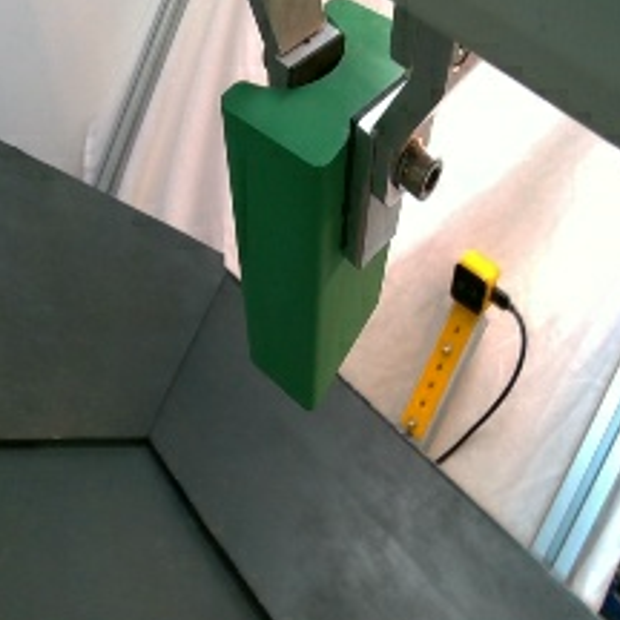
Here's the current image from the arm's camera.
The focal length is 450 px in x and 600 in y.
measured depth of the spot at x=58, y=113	91.3 centimeters
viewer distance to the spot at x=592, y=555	45.5 centimeters
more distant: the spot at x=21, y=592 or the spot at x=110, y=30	The spot at x=110, y=30
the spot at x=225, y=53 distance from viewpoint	87.9 centimeters
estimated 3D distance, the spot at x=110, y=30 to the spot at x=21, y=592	89.9 centimeters
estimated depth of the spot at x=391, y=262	61.6 centimeters
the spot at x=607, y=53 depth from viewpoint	5.7 centimeters
